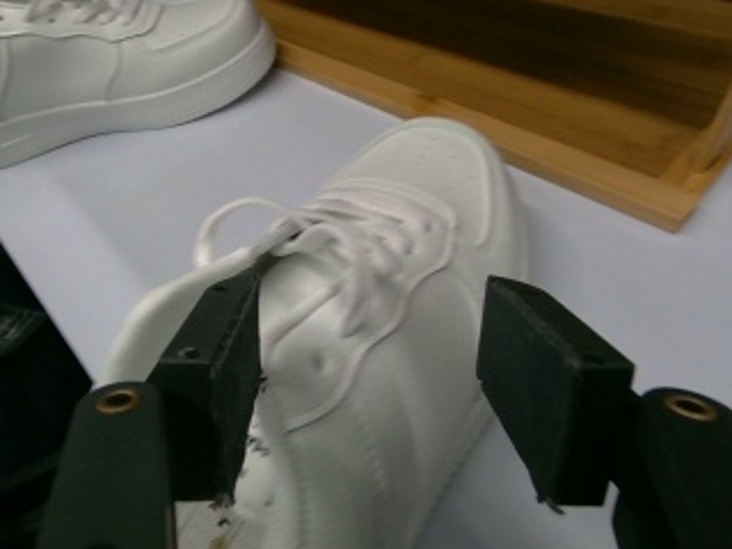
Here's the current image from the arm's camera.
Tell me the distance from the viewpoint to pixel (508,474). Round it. 19 cm
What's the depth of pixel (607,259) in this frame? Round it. 25 cm
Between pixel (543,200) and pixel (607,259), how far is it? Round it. 5 cm
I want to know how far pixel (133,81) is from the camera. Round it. 34 cm
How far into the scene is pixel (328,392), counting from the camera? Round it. 13 cm
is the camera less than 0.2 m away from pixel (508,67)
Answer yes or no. no
